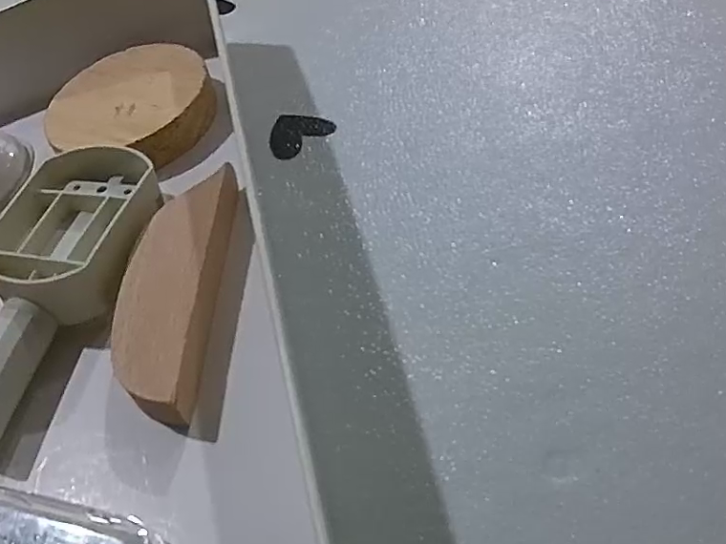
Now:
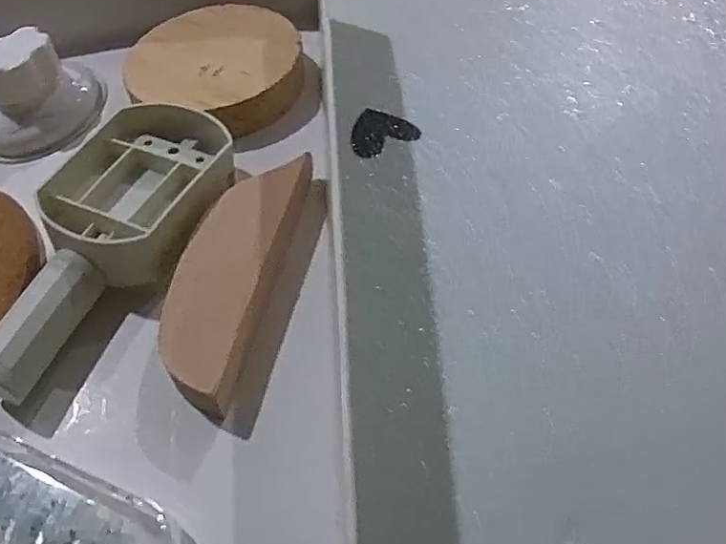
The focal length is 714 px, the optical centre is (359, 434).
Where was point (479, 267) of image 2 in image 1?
[412, 235]
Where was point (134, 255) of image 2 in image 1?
[76, 288]
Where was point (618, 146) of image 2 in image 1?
[529, 97]
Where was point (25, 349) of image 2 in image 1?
out of view
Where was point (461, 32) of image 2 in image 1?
[359, 28]
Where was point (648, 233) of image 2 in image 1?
[573, 170]
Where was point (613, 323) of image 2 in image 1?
[556, 259]
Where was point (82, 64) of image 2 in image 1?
[6, 132]
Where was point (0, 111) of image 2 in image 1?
out of view
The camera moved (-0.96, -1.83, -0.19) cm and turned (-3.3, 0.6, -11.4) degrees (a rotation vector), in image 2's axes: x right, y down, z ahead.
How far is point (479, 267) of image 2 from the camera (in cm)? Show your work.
In image 1: (412, 235)
Lens distortion: small
Without the rotation = (412, 235) rotated by (3.3, -0.6, 11.4) degrees = (448, 204)
Parallax in y = 204 - 267 = -63 px
Pixels from centre = 204 - 434 = -230 px
Depth = (focal length * move down - pixels from centre * move ahead) / parallax = (714 * (-1.83) - (-230) * (-0.19)) / (-63) = (-1306.62 - 43.7) / (-63) = -1350.32 / (-63) = 21.4 cm
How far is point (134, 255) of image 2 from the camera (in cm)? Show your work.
In image 1: (76, 288)
Lens distortion: too large to triangulate
Estimated depth: about 19.3 cm
